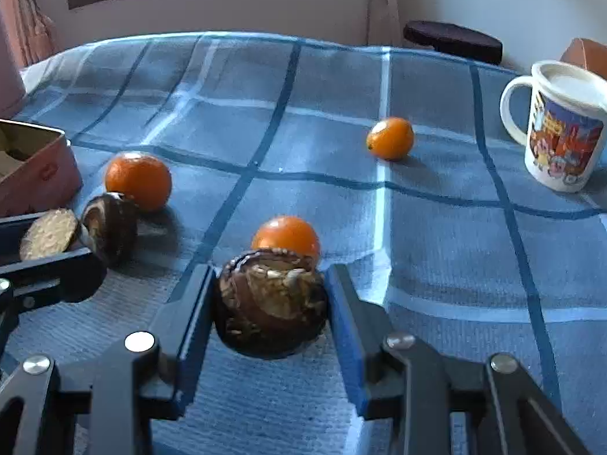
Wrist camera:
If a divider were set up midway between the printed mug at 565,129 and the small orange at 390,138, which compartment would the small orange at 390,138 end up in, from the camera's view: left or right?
left
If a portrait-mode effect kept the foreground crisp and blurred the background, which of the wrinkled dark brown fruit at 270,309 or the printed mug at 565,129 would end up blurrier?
the printed mug
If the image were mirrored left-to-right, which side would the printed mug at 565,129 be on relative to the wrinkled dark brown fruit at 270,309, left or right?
left
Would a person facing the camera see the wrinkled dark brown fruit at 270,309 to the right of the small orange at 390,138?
yes
